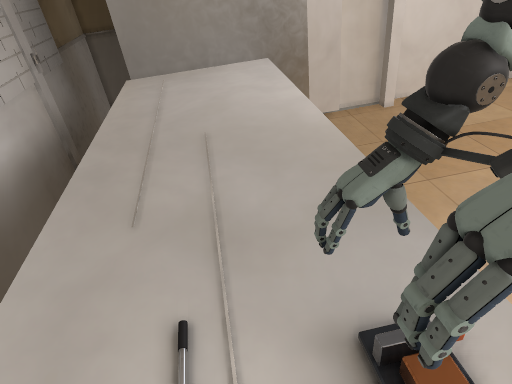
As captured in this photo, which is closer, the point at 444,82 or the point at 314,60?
the point at 444,82

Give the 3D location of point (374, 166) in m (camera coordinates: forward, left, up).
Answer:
(0.365, -0.128, 0.028)

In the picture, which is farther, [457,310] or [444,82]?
[444,82]

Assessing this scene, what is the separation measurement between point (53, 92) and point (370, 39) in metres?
2.644

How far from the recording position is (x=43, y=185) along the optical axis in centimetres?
166.9

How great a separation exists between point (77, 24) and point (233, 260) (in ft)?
9.289

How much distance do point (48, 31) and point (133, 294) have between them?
217.0cm

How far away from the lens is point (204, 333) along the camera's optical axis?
0.444 m

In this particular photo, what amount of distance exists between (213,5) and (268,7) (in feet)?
0.873

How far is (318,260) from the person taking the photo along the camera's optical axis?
20.78 inches

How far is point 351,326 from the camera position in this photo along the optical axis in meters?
0.428

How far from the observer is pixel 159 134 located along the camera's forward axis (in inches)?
40.53

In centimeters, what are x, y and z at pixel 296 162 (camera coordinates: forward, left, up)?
(79.1, -9.5, 6.9)

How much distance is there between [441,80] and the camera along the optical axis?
1.054 ft

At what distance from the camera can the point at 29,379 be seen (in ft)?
1.373

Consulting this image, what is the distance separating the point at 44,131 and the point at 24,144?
0.759 ft

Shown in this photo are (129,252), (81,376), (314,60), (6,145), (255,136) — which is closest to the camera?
(81,376)

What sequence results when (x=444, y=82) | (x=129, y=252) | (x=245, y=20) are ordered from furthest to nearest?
(x=245, y=20), (x=129, y=252), (x=444, y=82)

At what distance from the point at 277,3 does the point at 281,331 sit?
5.339 ft

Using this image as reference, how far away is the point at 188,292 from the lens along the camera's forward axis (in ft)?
1.655

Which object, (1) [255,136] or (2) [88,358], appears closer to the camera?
(2) [88,358]

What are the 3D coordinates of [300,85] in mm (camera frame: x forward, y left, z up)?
(1873, -248, 592)

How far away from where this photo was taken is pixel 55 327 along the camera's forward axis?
1.572 feet
